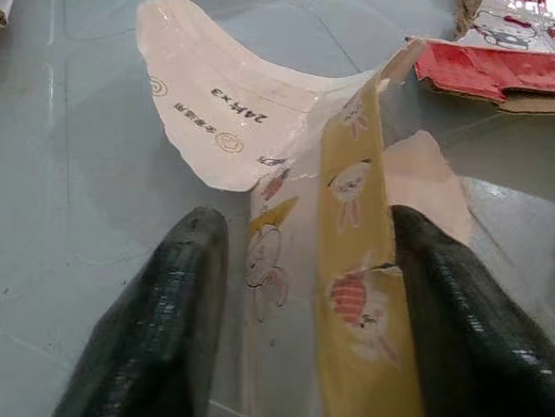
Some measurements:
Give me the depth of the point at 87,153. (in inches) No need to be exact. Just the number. 5
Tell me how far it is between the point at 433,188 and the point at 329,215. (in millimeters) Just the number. 37
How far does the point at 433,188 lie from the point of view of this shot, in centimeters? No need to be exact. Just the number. 12
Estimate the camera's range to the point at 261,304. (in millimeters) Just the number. 103
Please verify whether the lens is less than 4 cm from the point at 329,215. no
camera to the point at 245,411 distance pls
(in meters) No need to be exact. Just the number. 0.09
